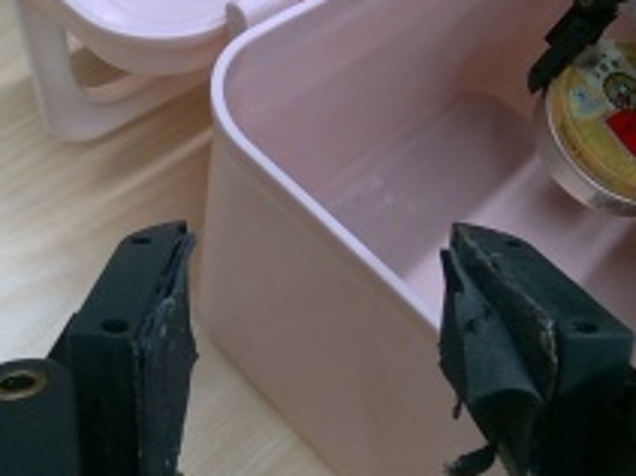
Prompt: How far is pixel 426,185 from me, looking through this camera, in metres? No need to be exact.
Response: 0.31 meters.

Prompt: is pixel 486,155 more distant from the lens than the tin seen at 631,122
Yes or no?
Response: Yes.

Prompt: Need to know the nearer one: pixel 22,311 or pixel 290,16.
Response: Pixel 290,16.

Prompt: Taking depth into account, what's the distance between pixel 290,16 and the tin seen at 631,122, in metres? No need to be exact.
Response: 0.16 meters.

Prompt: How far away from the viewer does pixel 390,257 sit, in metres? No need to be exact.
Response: 0.29 meters.

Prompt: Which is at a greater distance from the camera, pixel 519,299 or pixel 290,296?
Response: Pixel 290,296.

